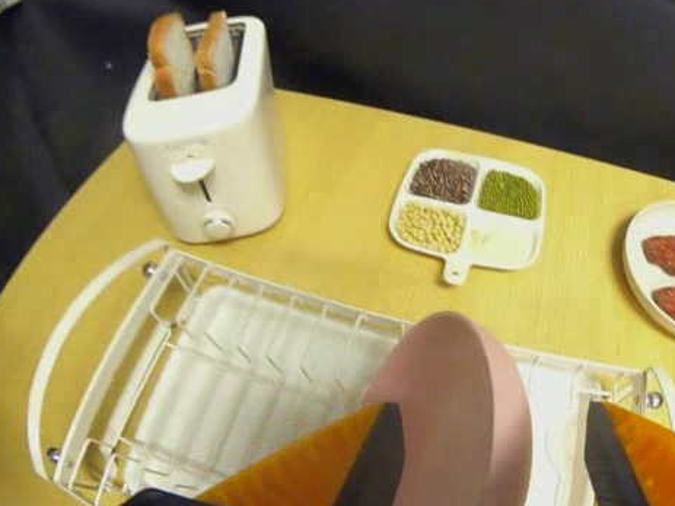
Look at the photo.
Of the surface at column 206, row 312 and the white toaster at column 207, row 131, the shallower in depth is the white toaster at column 207, row 131.
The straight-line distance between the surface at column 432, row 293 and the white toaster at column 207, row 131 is twenty-five centimetres.
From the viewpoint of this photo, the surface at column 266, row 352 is forty centimetres away.
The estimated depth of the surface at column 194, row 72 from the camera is forty centimetres.
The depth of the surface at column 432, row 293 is forty-three centimetres.
